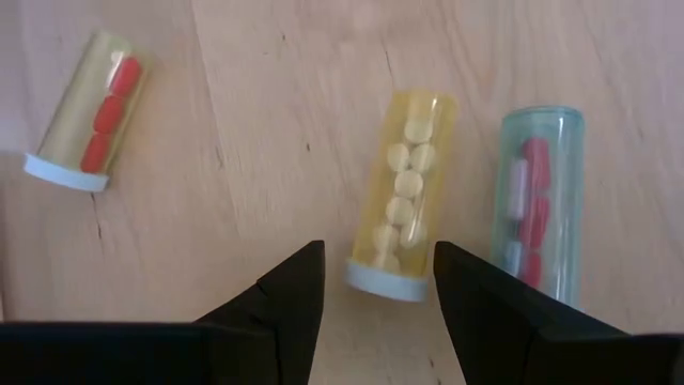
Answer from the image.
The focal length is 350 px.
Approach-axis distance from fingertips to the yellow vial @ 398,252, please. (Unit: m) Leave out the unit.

0.006

